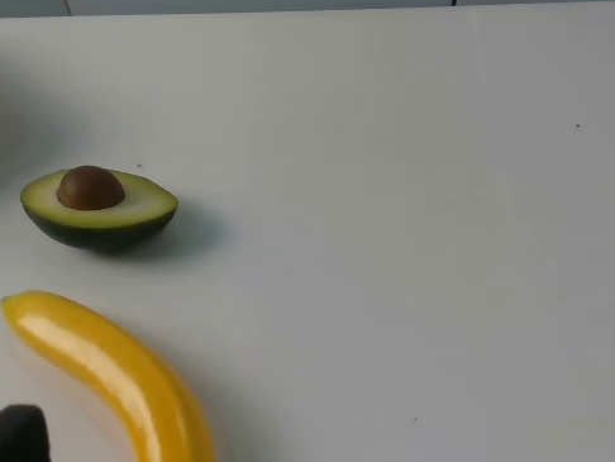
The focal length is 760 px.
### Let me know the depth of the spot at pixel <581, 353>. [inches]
That's 17 inches.

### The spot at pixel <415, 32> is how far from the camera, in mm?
It's roughly 635 millimeters from the lens.

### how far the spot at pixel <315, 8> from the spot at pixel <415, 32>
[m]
Around 0.18 meters, point to point.

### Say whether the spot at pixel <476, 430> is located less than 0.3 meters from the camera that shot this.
Nope.

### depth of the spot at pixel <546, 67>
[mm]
I'd estimate 599 millimeters.

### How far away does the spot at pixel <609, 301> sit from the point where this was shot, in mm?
Maybe 446 millimeters.

